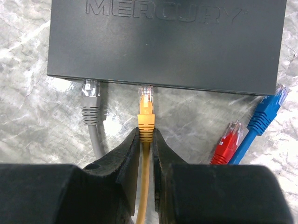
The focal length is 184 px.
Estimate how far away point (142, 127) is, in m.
0.14
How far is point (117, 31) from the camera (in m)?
0.12
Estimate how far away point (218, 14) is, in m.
0.12
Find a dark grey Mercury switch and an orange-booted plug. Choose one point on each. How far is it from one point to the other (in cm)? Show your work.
Dark grey Mercury switch: pixel (167, 42), depth ≈ 12.5 cm
Orange-booted plug: pixel (146, 105), depth ≈ 14.1 cm
Offset across the image ≈ 4.5 cm
Depth offset = 14.1 - 12.5 = 1.6 cm
Distance = √(offset across the image² + depth offset²) = √(4.5² + 1.6²) = 4.8 cm
